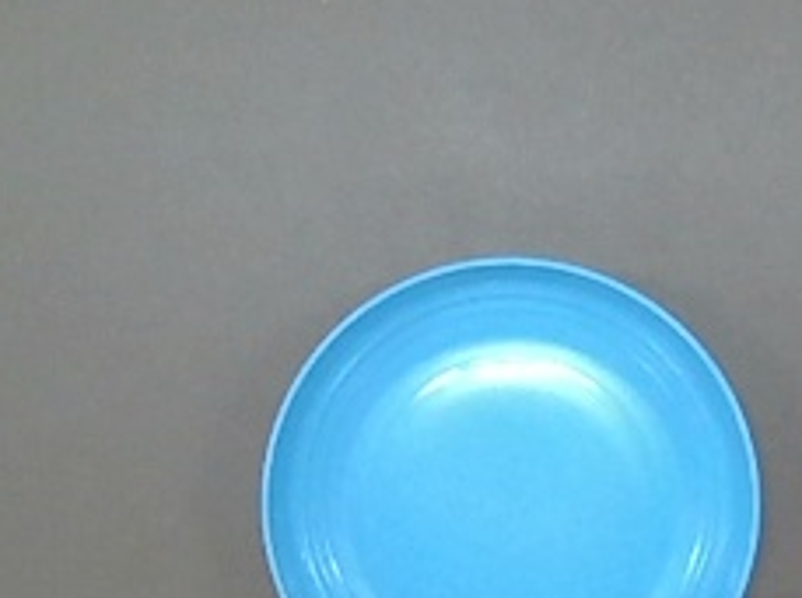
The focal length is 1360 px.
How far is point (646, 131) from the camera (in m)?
0.547
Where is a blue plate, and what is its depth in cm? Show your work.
Pixel: (516, 508)
Endpoints: (260, 505), (761, 505)
Size in pixels = 761 - 260 = 501 px
Real size: about 19.9 cm
Distance from the camera = focal length * real size / size in pixels = 1360 * 19.9 / 501 = 54.0 cm
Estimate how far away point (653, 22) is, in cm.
54.3
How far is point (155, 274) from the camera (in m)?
0.553
